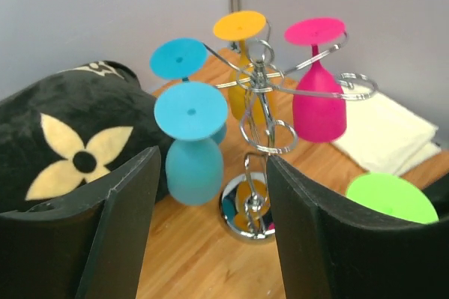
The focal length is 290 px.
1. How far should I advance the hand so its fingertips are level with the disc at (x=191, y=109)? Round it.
Approx. 12 cm.
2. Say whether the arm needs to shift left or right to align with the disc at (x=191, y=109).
Left.
